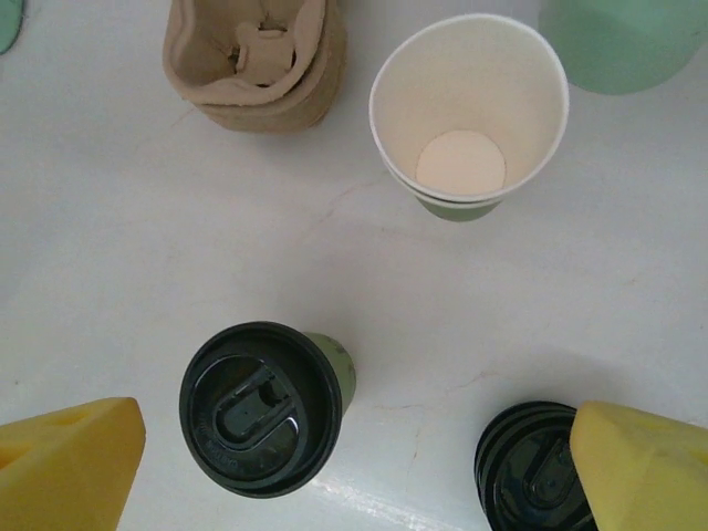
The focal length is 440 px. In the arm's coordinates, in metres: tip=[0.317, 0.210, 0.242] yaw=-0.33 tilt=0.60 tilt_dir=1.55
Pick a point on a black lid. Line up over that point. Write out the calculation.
Black lid: at (259, 395)
Spot straight below the gripper: (420, 344)
Offset right in the picture ≈ -0.070 m
Offset up in the picture ≈ -0.017 m
Picture right, in the arm's axes = (cos(yaw), sin(yaw)) = (cos(-0.33), sin(-0.33)) = (0.946, -0.324)
Picture up, in the arm's axes = (-sin(yaw), cos(yaw)) = (0.324, 0.946)
Move = offset right * picture right + offset up * picture up = -0.070 * (0.946, -0.324) + (-0.017) * (0.324, 0.946) = (-0.072, 0.007) m
Goal = tip + move = (0.317, 0.210) + (-0.072, 0.007) = (0.245, 0.217) m
Distance to move = sqrt((-0.072)^2 + 0.007^2) = 0.072 m
Lined up before the move (within 0.02 m)? 0.072 >= 0.02, so no
